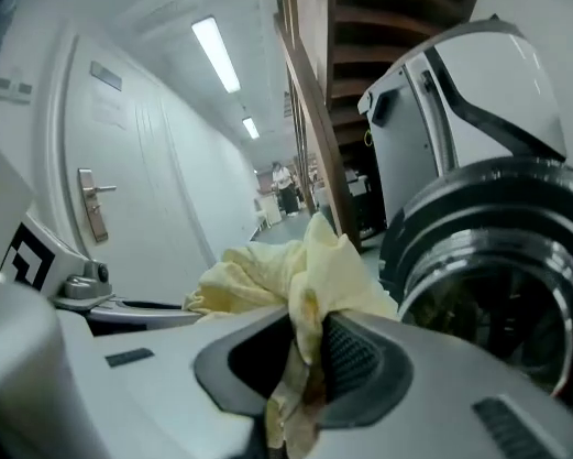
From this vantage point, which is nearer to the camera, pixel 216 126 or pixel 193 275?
pixel 193 275

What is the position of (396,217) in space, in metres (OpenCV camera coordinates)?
(0.204, -0.022, 0.270)

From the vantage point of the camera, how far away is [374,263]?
1.163 metres

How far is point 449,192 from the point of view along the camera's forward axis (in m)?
0.158

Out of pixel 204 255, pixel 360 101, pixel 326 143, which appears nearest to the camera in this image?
pixel 360 101

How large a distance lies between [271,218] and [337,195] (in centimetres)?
299.7

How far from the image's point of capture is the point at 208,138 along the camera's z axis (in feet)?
7.474

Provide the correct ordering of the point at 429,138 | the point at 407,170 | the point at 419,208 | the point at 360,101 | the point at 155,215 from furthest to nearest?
the point at 155,215, the point at 360,101, the point at 407,170, the point at 429,138, the point at 419,208

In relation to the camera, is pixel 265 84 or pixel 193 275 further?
pixel 265 84

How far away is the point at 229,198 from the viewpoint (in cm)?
259.9

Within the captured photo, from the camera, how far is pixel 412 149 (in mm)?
406

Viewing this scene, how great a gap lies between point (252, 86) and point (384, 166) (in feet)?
9.753

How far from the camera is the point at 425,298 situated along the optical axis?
0.181 m

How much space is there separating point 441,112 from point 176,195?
1654 mm

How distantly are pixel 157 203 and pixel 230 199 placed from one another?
1639mm

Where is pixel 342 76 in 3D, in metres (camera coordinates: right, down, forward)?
(0.399, -1.188, 0.962)

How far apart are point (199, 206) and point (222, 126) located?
2.496 meters

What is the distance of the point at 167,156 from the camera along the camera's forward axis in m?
1.218

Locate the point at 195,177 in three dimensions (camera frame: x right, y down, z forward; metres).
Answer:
(-1.001, -0.553, 1.683)

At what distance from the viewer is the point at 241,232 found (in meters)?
2.693

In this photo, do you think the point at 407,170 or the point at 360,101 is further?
the point at 360,101

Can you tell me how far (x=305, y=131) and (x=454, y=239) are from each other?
2.024 m

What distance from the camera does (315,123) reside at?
44.06 inches
